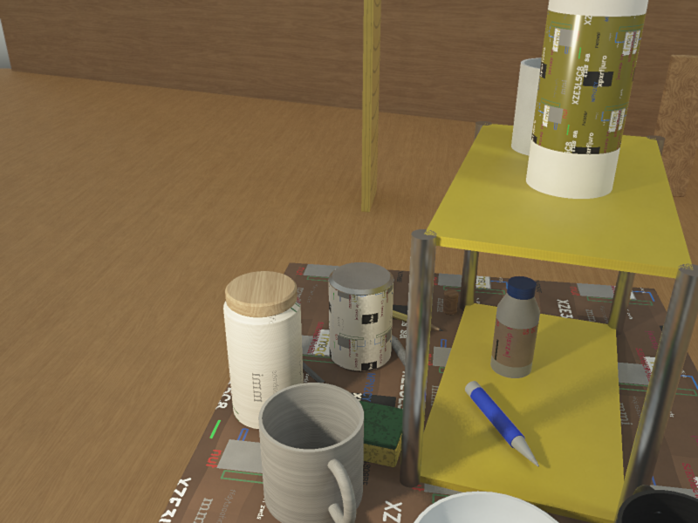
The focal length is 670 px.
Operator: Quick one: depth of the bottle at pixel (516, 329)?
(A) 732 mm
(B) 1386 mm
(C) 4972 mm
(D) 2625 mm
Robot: (A) 732 mm
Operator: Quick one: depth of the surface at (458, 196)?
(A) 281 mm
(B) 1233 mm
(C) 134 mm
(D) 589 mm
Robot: (D) 589 mm
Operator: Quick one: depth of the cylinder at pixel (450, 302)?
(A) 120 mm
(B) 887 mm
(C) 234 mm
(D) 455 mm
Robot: (B) 887 mm
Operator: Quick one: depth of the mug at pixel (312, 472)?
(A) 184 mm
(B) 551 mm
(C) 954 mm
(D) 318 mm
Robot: (B) 551 mm
